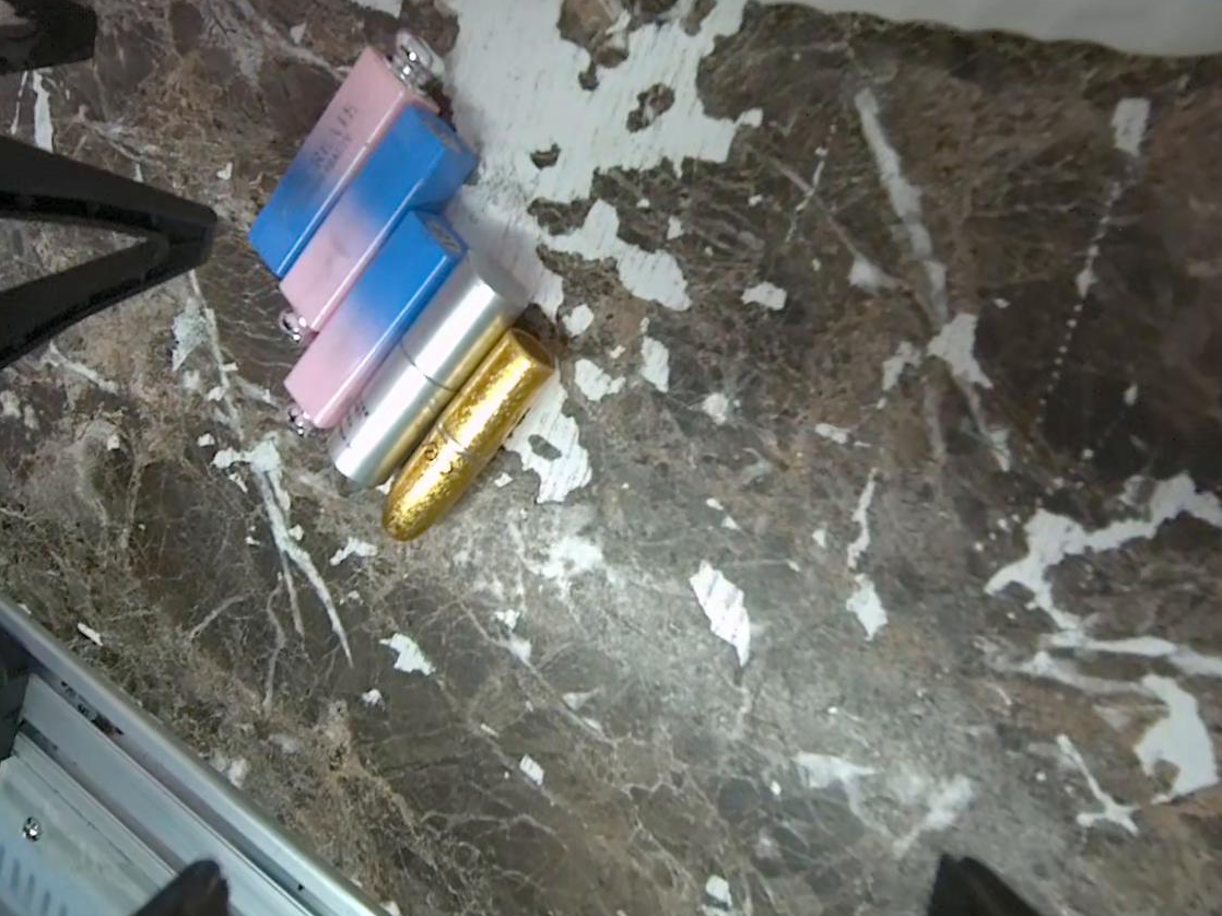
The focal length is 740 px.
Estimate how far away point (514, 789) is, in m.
0.240
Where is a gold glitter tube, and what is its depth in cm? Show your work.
Location: (486, 411)
Endpoints: (391, 536), (538, 342)
Apparent size = sqrt((538 - 391)^2 + (536 - 342)^2) = 243 px
Actual size ≈ 7.3 cm
Distance from the camera = focal length * actual size / apparent size = 740 * 7.3 / 243 = 22.2 cm
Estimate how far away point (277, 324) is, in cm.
25.9
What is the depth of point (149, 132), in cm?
27.3
